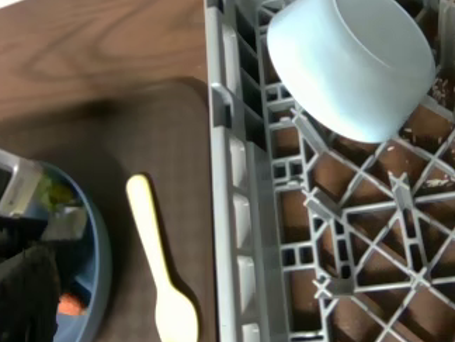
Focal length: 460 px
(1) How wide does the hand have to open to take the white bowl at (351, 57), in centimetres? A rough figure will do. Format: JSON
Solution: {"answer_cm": 10}
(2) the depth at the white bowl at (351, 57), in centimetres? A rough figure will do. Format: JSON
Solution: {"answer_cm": 28}
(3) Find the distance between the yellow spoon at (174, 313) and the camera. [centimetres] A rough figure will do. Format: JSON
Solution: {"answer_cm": 36}
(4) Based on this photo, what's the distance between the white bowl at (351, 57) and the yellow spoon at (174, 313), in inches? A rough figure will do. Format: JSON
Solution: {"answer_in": 9}
